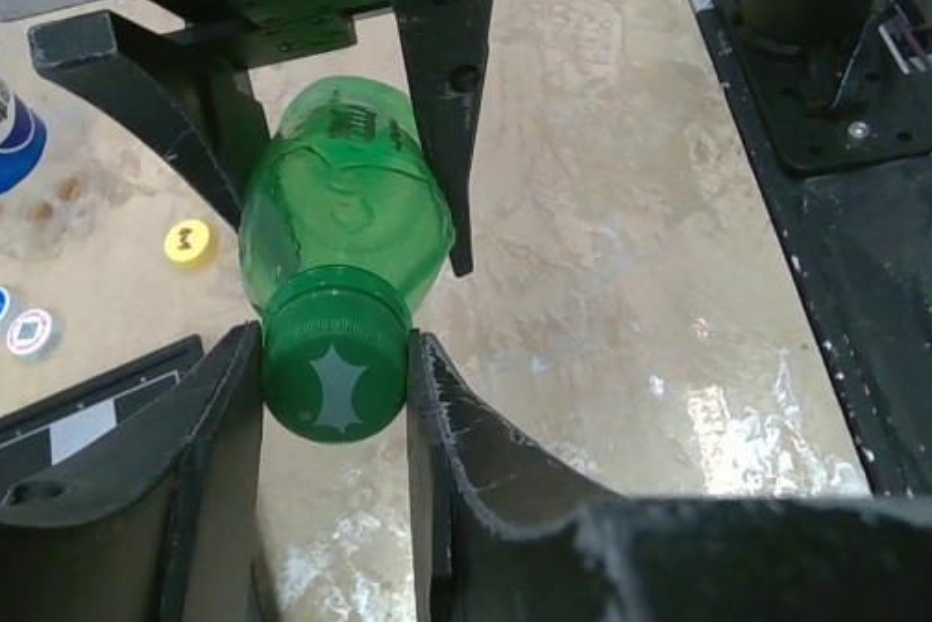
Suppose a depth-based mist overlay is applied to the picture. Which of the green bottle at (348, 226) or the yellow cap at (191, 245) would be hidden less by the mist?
The green bottle.
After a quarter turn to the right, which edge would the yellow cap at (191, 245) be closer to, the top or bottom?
Top.
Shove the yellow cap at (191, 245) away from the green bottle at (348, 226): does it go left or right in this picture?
Left.
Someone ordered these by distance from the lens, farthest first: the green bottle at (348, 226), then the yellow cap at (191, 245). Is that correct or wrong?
Wrong.
